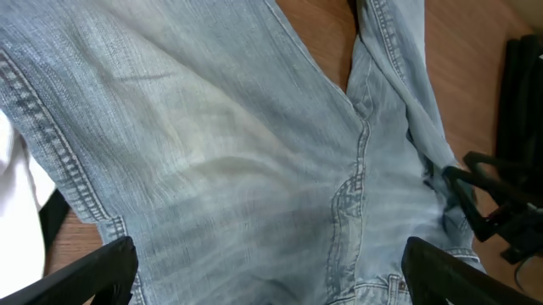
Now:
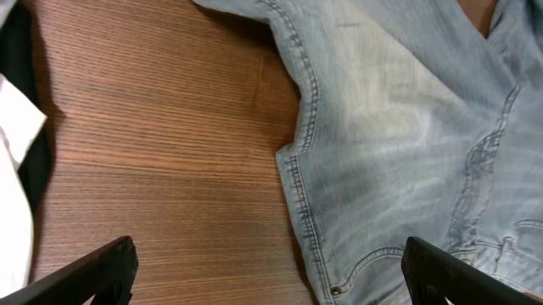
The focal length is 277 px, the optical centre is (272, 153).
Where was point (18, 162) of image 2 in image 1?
[40, 205]
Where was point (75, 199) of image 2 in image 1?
[85, 240]
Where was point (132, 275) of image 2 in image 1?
on the gripper
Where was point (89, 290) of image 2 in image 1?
on the gripper
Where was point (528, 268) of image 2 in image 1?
hidden
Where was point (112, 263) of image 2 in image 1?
on the gripper
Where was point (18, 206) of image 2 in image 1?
[34, 248]
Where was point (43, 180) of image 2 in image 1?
[58, 221]
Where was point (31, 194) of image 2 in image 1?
[45, 236]
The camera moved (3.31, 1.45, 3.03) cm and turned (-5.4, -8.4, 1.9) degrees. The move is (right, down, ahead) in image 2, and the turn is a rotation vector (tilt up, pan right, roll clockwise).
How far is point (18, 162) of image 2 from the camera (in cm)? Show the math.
In image 1: (40, 205)
Lens distortion: small
Corrected for the turn = (40, 205) rotated by (5.4, 8.4, -1.9) degrees = (106, 181)
Disparity in x = 106 - 18 = 88 px
Pixels from centre = 106 - 272 = -166 px
Depth = (focal length * move right - pixels from centre * move ahead) / disparity = (277 * 3.31 - (-166) * 3.03) / 88 = (916.87 - (-502.98)) / 88 = 1419.85 / 88 = 16.1 cm
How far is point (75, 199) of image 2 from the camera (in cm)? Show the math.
In image 1: (85, 240)
Lens distortion: small
Corrected for the turn = (85, 240) rotated by (5.4, 8.4, -1.9) degrees = (145, 211)
Disparity in x = 145 - 75 = 70 px
Pixels from centre = 145 - 272 = -127 px
Depth = (focal length * move right - pixels from centre * move ahead) / disparity = (277 * 3.31 - (-127) * 3.03) / 70 = (916.87 - (-384.81)) / 70 = 1301.68 / 70 = 18.6 cm
